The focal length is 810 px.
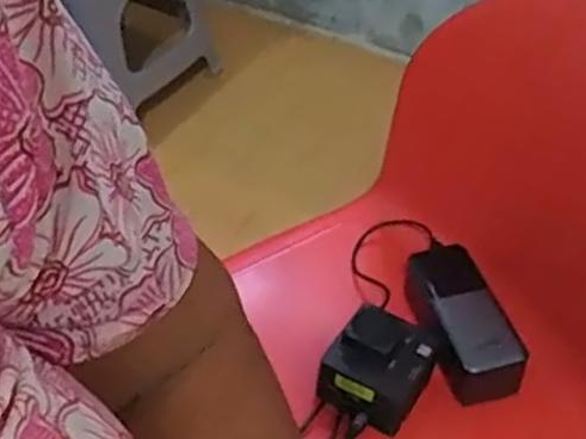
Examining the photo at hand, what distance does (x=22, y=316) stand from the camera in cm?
21.0

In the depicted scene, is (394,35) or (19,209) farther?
(394,35)

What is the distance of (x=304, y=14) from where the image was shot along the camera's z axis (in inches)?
60.18

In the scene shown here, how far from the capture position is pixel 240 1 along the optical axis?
1575mm

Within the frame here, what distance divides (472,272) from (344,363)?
146mm

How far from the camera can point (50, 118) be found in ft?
0.683

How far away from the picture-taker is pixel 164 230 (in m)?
0.255

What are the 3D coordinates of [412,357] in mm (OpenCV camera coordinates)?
(93, 108, 634)

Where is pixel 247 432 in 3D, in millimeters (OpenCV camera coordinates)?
(-16, 76, 289)

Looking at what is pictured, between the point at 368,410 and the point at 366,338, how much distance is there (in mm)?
55

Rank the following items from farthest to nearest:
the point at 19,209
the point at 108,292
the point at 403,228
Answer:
1. the point at 403,228
2. the point at 108,292
3. the point at 19,209

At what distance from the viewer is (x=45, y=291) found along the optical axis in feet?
0.679

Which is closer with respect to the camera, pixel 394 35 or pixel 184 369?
pixel 184 369

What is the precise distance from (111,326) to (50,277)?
37 millimetres

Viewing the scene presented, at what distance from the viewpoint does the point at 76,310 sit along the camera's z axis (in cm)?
22.6

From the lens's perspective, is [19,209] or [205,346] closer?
[19,209]

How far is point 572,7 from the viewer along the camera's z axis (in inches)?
22.50

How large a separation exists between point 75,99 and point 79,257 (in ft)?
0.132

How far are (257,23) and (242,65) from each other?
107 millimetres

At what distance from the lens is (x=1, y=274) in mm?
187

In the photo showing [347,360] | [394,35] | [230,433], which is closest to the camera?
[230,433]

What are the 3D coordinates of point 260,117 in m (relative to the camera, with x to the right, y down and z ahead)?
(-0.068, -0.216, 1.718)

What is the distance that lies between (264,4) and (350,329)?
3.459 ft
